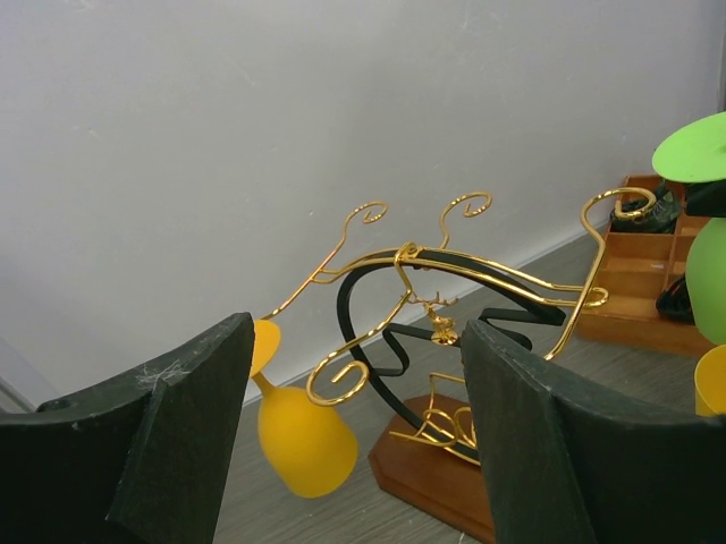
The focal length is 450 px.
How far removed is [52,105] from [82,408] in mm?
549

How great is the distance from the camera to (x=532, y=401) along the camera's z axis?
0.088 m

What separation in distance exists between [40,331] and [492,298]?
0.646 metres

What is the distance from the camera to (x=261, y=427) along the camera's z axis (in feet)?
1.328

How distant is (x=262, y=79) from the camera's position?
53.1 centimetres

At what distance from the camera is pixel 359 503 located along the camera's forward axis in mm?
502

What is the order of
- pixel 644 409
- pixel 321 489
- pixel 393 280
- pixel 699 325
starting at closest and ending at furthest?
pixel 644 409 < pixel 699 325 < pixel 321 489 < pixel 393 280

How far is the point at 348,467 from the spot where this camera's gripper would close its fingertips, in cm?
32.9

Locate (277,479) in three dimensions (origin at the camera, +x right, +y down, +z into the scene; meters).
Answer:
(-0.110, 0.265, 0.568)

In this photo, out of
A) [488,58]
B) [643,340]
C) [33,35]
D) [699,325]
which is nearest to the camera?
[699,325]

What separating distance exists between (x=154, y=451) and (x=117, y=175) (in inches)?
21.37

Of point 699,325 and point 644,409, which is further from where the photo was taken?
point 699,325

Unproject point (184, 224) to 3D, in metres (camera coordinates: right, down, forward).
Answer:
(-0.234, -0.064, 0.579)

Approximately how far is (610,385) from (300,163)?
0.468 meters

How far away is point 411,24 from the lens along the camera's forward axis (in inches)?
21.63

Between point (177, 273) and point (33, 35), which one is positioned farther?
point (177, 273)

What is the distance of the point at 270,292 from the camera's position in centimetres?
65.8

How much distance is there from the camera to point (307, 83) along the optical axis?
0.547m

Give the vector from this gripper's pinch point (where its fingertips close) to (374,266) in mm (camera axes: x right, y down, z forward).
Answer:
(12, -23, 220)

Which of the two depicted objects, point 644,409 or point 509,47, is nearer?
point 644,409

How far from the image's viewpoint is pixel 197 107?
524mm

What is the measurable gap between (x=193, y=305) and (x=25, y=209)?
22.8 centimetres

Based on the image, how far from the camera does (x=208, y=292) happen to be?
0.630 metres

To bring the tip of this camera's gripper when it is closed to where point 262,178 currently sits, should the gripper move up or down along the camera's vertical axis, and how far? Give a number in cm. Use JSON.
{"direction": "up", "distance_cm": 14.2}

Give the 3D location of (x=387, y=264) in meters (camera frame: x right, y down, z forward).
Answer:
(0.019, -0.008, 0.356)

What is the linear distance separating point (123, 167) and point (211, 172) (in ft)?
0.332

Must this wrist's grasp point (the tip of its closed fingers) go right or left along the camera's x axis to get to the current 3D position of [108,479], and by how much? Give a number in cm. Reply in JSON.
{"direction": "left", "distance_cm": 3.5}
